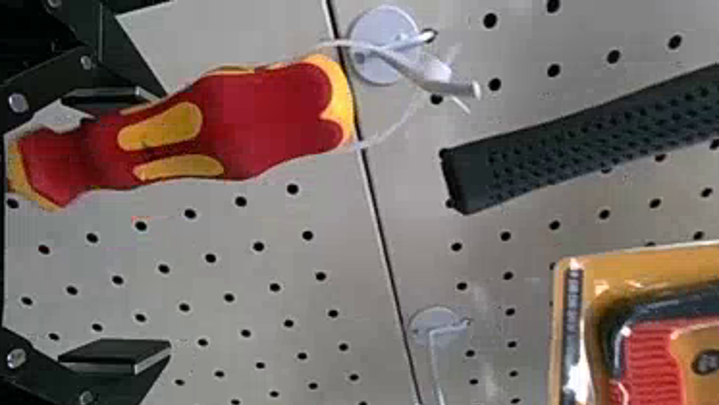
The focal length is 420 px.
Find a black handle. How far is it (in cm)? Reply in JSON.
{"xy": [600, 132], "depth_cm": 13.4}
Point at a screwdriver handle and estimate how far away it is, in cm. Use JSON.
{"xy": [274, 110], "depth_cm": 11.2}
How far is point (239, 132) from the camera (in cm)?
11.2
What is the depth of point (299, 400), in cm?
29.9
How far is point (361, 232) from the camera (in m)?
0.239
